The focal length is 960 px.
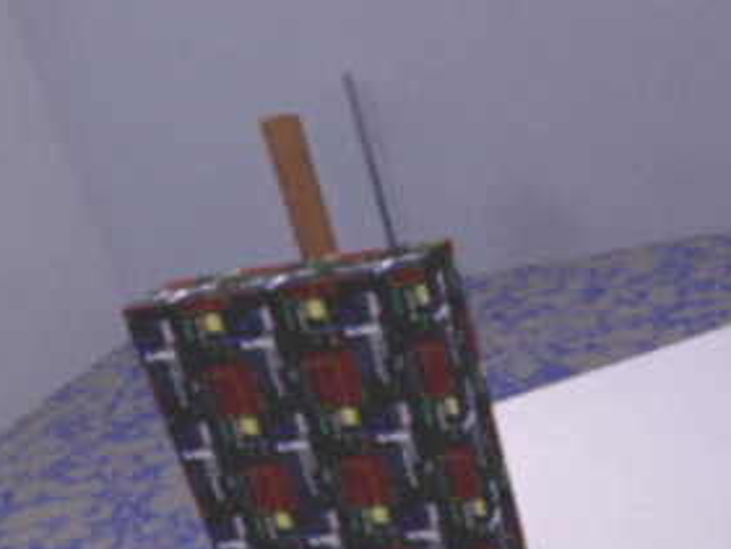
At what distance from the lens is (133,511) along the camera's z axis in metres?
2.701

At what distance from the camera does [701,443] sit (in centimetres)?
87.0

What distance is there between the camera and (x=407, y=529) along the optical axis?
0.585 m

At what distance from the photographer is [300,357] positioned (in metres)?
0.573

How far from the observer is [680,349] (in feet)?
3.616

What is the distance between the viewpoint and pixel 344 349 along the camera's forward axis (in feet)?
1.835

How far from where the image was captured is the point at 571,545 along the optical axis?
2.526 feet

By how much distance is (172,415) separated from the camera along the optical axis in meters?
0.622
